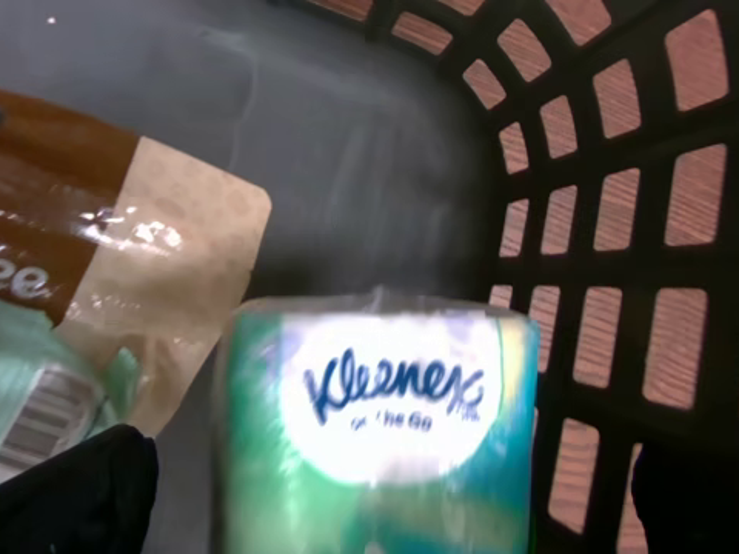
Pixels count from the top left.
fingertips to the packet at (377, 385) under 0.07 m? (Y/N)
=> Y
